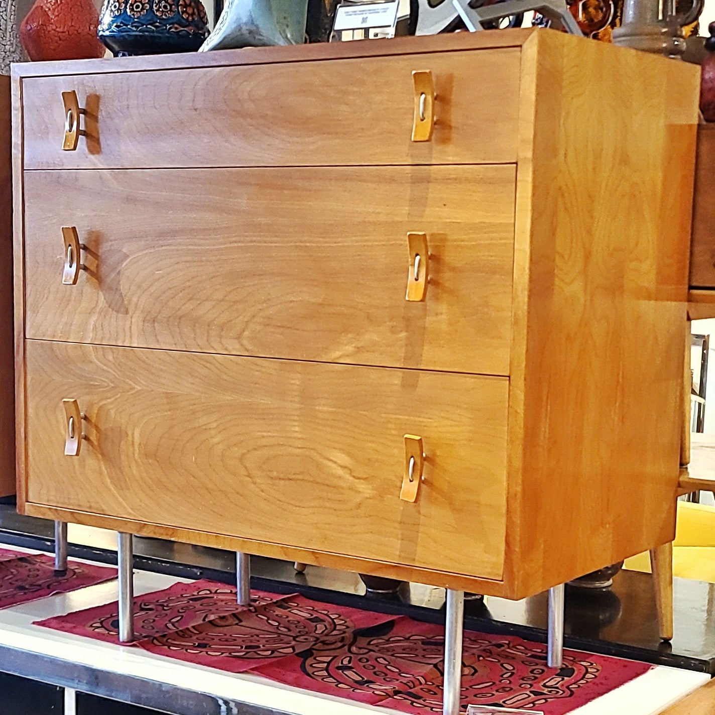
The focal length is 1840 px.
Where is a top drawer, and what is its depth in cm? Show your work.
Pixel: (279, 113)
Endpoints: (25, 124), (515, 106)
Size in the image = √((515 − 25)² + (124 − 106)²) = 490 px
Physical size ≈ 69.4 cm
Distance from the camera = focal length × physical size / size in the image = 1840 × 69.4 / 490 = 260.6 cm
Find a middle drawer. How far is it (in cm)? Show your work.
Pixel: (278, 261)
Endpoints: (28, 254), (510, 271)
Size in the image = √((510 − 28)² + (271 − 254)²) = 482 px
Physical size ≈ 69.0 cm
Distance from the camera = focal length × physical size / size in the image = 1840 × 69.0 / 482 = 263.4 cm
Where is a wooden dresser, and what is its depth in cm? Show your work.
Pixel: (358, 300)
Endpoints: (18, 289), (684, 315)
Size in the image = √((684 − 18)² + (315 − 289)²) = 667 px
Physical size ≈ 94.8 cm
Distance from the camera = focal length × physical size / size in the image = 1840 × 94.8 / 667 = 261.5 cm
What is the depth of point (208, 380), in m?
2.702
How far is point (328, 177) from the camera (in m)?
2.571
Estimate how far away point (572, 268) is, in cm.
251.1
